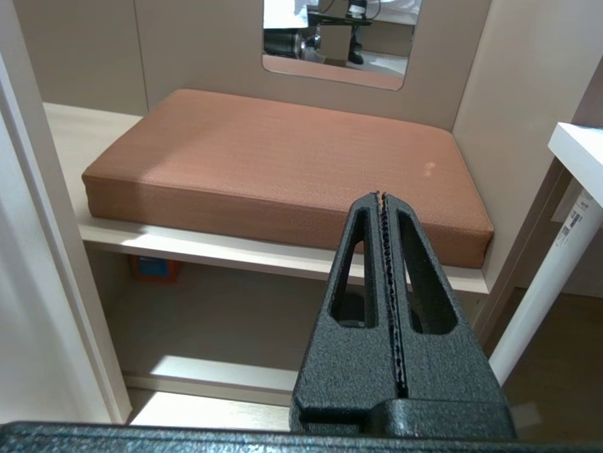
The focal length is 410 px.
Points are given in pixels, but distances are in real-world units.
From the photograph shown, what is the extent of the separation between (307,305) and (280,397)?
0.24 m

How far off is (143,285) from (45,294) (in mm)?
432

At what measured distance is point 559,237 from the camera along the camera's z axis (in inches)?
19.98

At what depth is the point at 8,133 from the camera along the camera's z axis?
1.584ft

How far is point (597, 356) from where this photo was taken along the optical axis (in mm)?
1043

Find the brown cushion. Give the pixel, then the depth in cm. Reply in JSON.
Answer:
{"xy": [289, 150], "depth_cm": 79.3}

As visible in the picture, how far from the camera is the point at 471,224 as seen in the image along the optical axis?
2.171 ft

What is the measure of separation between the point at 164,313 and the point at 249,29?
0.69 meters

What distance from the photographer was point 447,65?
3.020 ft

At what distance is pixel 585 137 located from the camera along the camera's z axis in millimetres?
446

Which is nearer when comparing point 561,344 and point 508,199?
point 508,199

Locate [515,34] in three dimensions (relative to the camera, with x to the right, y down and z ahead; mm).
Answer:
(374, -335, 677)

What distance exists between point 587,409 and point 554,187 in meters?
0.75

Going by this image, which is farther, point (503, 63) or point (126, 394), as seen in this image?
point (126, 394)

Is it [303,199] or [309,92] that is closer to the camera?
[303,199]

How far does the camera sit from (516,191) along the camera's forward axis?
1.972ft

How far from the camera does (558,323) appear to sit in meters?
1.11

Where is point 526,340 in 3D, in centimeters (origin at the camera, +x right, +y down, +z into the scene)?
(35.1, 17.8, 60.2)
